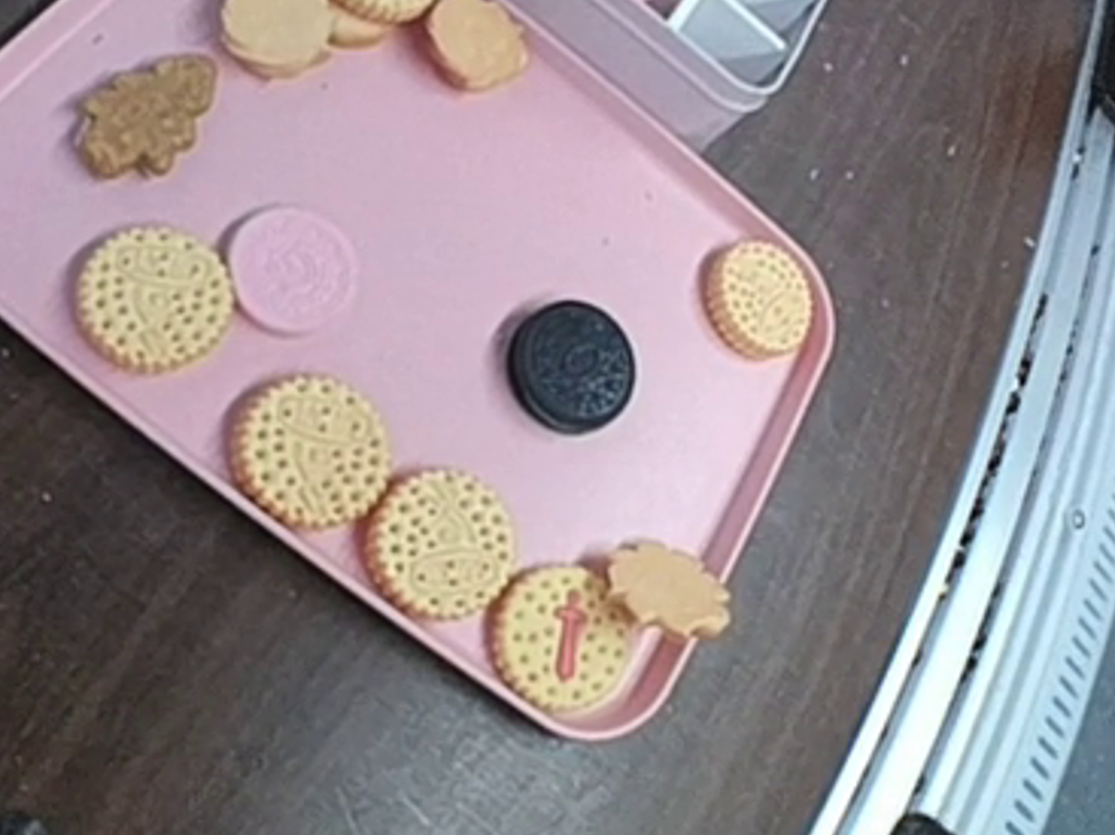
Someone facing the camera is told to glance toward the pale pink round cookie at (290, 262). With 12 o'clock straight ahead, should they glance nearer 3 o'clock or 9 o'clock?
Answer:
3 o'clock
Assuming grippers parked at each side edge of the image and the closer one picks things up, will the left gripper pick up the pale pink round cookie?
Answer:
yes
